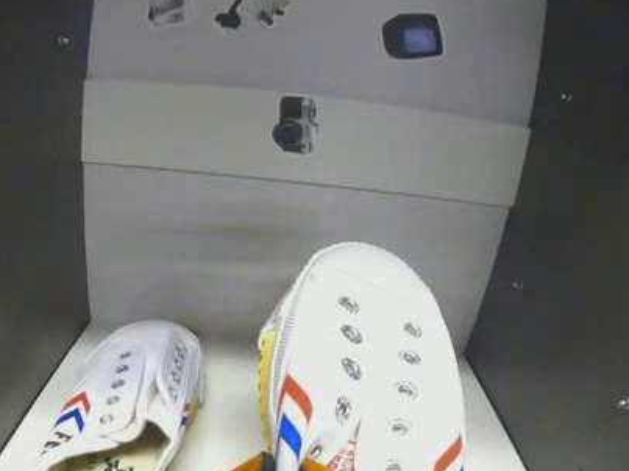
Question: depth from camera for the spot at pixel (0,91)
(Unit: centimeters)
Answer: About 22.0 cm

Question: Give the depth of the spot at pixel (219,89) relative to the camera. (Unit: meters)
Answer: About 0.342 m

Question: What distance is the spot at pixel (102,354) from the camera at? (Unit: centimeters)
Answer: About 31.1 cm

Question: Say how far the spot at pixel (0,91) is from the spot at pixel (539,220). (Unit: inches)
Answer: About 13.7 in

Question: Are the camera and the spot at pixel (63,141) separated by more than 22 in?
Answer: No

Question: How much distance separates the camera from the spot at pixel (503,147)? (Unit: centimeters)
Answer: About 36.4 cm

